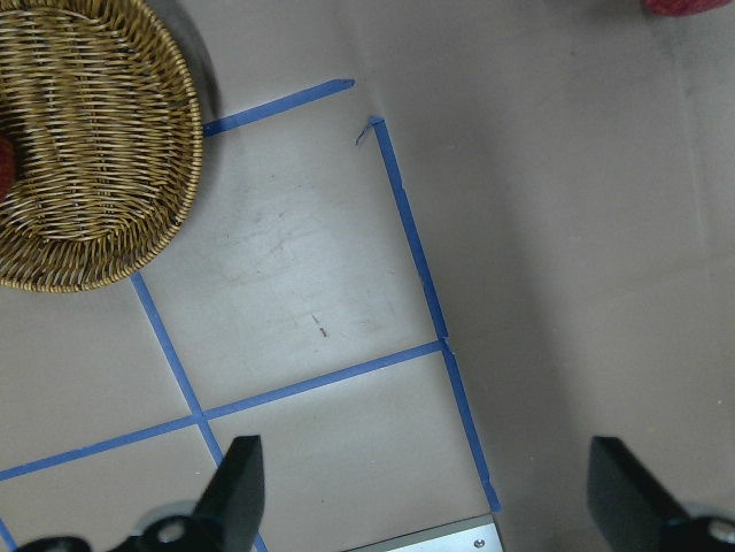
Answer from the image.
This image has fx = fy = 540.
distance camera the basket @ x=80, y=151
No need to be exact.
428 millimetres
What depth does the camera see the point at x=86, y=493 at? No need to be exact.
534 millimetres
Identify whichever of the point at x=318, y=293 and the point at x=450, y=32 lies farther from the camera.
the point at x=318, y=293
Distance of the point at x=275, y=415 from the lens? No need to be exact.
511 millimetres
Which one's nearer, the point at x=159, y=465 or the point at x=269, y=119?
the point at x=269, y=119
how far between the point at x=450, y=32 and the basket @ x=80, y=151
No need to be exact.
307 millimetres
